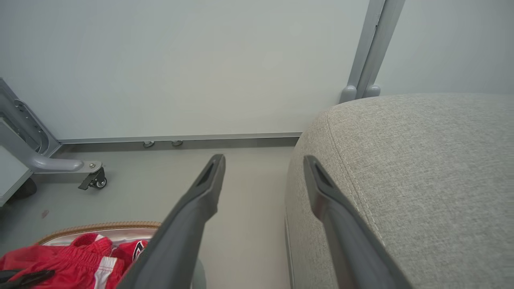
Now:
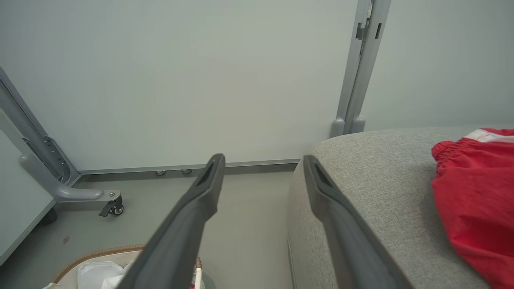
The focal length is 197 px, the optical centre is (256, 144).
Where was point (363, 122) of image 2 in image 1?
[378, 90]
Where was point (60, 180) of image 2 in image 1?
[38, 150]
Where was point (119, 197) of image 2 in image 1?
[101, 169]
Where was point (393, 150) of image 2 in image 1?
[429, 117]
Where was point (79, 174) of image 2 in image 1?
[59, 143]
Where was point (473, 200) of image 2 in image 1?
out of view
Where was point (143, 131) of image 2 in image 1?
[123, 95]
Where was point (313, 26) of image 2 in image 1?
out of view
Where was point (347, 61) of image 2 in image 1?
[367, 13]
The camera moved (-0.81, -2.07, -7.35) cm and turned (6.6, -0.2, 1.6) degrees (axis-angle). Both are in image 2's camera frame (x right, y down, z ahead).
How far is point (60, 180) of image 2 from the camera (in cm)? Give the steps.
Same point in image 1: (38, 150)
Lens distortion: too large to triangulate
Depth by eye ≈ 67.2 cm
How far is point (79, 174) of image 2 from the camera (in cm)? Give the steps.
Same point in image 1: (59, 143)
Lens distortion: too large to triangulate
Depth by eye ≈ 72.9 cm
